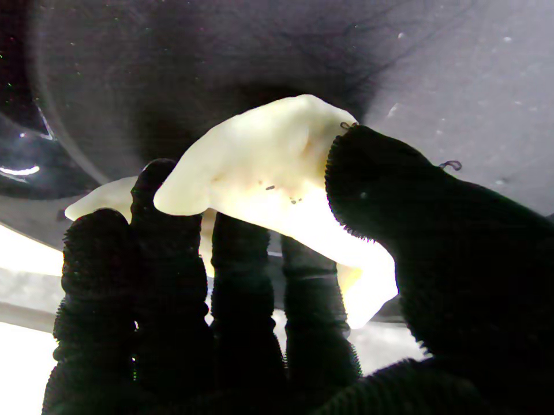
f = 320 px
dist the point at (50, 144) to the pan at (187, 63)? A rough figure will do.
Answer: 6 cm
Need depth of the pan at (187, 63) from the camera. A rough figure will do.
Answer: 8 cm
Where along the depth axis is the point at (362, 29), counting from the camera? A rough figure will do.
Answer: 7 cm
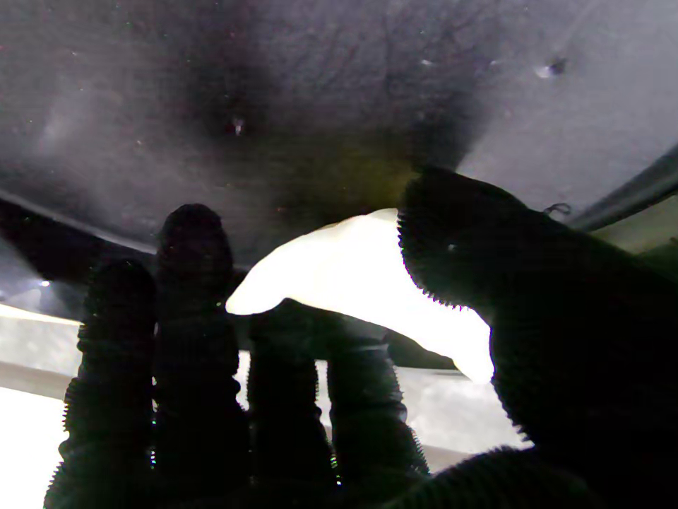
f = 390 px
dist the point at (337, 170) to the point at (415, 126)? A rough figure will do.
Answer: 2 cm
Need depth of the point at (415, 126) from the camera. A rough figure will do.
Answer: 7 cm
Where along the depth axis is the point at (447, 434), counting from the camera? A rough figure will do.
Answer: 34 cm
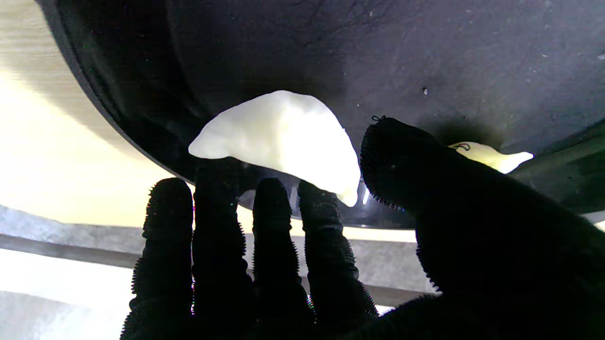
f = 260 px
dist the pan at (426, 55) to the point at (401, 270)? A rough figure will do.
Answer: 34 cm
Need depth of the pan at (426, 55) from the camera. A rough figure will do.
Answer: 9 cm
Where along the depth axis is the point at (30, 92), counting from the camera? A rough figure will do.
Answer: 13 cm
